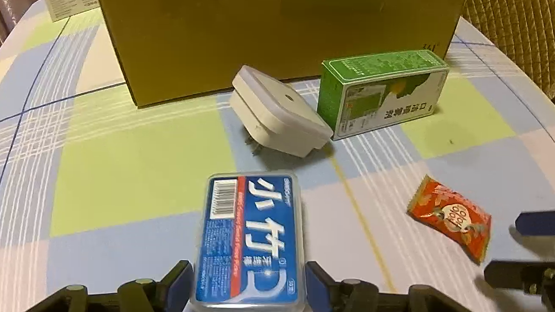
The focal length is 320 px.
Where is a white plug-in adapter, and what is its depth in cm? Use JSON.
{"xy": [279, 112], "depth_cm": 18.4}
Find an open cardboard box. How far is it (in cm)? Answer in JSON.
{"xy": [279, 19], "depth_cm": 22.6}
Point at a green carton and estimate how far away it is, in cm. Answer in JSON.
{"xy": [381, 91], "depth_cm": 21.4}
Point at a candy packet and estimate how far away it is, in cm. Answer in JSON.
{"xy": [451, 223], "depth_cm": 18.2}
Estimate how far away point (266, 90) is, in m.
0.19
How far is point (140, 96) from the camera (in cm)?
26.2
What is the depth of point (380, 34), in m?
0.25
